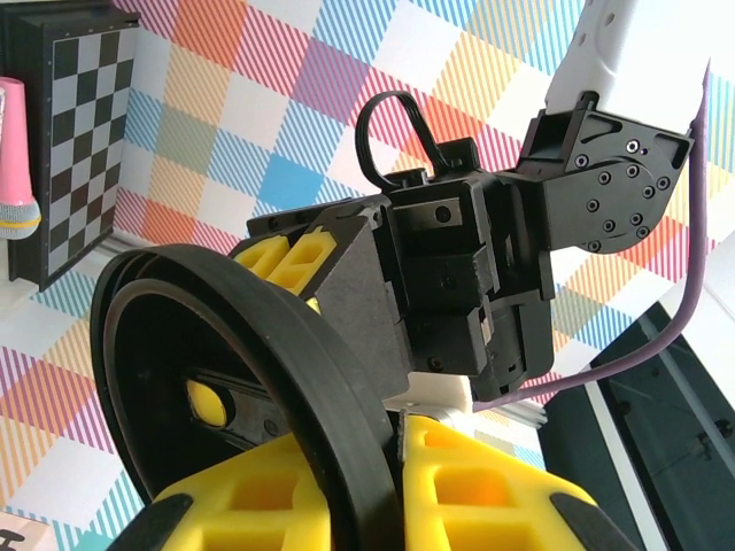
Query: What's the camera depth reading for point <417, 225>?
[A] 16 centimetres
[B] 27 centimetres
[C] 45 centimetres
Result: A
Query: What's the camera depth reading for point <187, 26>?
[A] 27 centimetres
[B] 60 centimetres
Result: B
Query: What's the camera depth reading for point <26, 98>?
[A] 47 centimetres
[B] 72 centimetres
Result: A
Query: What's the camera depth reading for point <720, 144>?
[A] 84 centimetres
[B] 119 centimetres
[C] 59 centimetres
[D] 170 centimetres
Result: C
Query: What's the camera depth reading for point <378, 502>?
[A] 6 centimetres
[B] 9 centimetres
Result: A
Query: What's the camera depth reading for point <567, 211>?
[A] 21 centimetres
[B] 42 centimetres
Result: A
